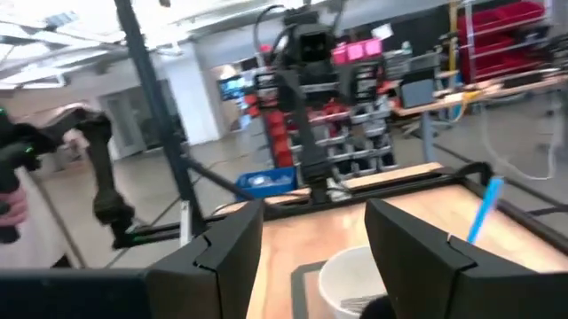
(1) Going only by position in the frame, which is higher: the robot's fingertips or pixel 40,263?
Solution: The robot's fingertips
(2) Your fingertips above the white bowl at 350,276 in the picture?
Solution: Yes
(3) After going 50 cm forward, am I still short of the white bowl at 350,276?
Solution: No
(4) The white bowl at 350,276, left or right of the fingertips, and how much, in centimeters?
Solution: Right: 9.4 cm
